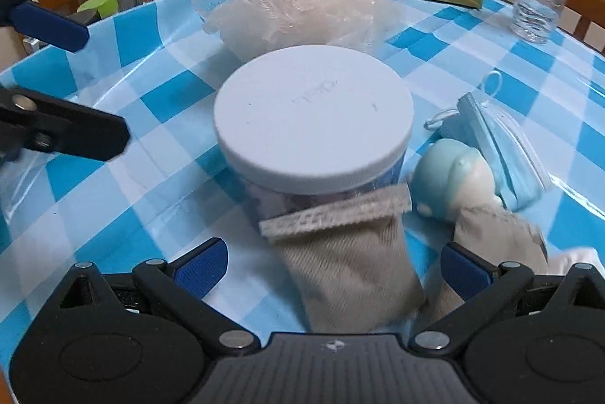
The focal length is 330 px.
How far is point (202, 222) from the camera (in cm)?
18.6
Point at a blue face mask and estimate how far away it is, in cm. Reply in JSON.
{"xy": [476, 123], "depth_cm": 20.1}
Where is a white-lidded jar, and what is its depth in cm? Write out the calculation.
Position in the image: (313, 125)
Edges: (221, 148), (411, 98)
Size in the image = sqrt((411 - 221)^2 + (148 - 98)^2) = 196 px
Real size: about 9.1 cm
Distance from the camera = focal length * real size / size in the image = 330 * 9.1 / 196 = 15.3 cm
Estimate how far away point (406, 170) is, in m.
0.216
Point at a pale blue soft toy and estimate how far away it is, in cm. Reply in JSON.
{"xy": [452, 177], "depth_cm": 16.4}
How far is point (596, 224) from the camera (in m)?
0.189
